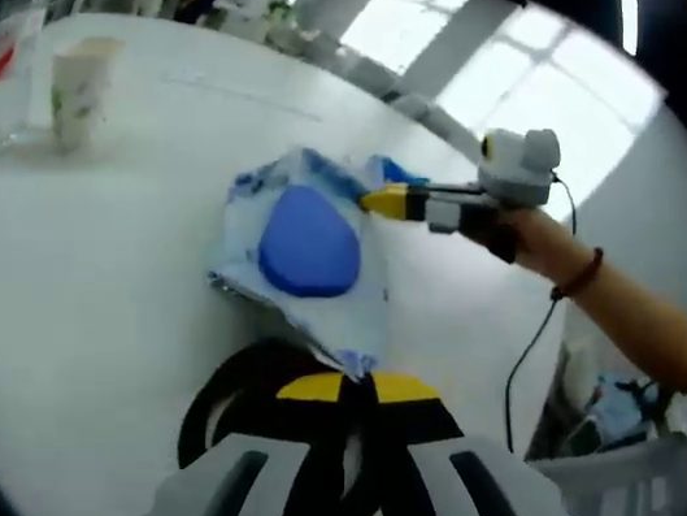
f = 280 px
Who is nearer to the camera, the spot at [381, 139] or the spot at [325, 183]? the spot at [325, 183]
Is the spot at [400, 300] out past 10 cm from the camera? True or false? true
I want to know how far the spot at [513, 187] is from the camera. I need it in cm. 20.1 cm
